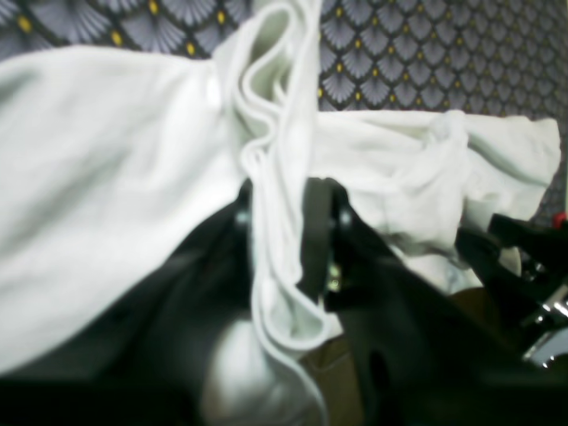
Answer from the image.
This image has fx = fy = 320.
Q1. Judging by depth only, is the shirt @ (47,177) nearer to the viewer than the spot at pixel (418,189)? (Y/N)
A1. Y.

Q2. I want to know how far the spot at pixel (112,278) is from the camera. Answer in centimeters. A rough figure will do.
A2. 16 cm.

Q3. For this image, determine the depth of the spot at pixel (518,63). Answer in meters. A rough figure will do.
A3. 0.37 m.

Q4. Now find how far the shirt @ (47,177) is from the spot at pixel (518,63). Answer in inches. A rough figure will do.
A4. 19 in.

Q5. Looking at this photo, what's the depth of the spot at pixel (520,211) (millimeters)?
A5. 344 mm.

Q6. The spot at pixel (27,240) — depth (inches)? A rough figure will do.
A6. 6 in.

